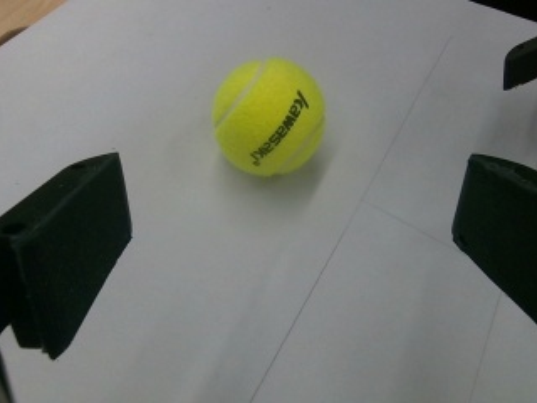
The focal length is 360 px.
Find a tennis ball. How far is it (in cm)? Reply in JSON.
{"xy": [269, 116], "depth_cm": 18.3}
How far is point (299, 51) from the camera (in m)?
0.30
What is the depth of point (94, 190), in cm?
8.0
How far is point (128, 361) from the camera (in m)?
0.18
